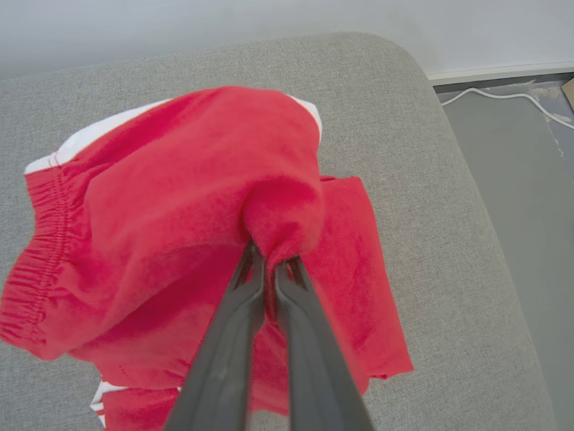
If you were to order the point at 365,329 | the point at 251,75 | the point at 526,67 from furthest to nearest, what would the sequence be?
the point at 526,67 → the point at 251,75 → the point at 365,329

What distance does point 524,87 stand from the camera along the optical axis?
81.7cm

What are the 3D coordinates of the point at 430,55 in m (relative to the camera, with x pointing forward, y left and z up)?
(0.531, -0.260, 0.291)

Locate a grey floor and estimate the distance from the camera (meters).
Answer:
(531, 227), 0.721 meters

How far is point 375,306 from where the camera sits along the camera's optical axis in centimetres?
19.2

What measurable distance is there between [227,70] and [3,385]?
0.942 feet

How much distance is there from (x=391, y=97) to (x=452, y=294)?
18.8 centimetres

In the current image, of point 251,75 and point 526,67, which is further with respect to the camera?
point 526,67

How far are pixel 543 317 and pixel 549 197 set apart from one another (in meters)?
0.30

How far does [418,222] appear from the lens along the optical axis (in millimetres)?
251

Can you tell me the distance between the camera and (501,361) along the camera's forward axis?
0.23 metres

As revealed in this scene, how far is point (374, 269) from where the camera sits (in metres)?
0.20

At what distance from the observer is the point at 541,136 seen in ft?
2.57

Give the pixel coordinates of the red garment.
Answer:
[185,203]

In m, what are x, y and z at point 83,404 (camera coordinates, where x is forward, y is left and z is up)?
(0.175, 0.127, -0.118)

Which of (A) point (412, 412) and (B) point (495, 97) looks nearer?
(A) point (412, 412)

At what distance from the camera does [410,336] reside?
8.76 inches

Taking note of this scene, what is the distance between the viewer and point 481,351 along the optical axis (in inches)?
9.14

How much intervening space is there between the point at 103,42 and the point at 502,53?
2.302ft
